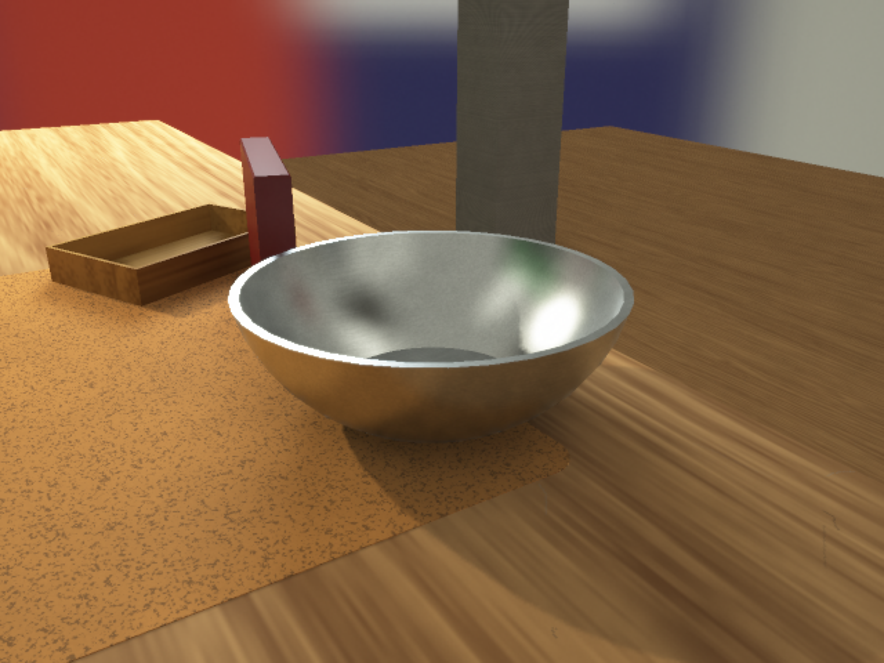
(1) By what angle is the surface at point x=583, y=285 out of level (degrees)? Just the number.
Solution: 69
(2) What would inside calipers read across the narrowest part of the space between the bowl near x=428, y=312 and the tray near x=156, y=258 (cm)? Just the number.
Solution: 9.5
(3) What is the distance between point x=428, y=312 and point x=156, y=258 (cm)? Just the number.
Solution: 17.5
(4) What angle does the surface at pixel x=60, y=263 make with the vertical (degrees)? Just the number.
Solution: 0
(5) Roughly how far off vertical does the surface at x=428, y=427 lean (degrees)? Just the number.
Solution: 39
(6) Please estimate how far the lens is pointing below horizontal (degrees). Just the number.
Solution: 23
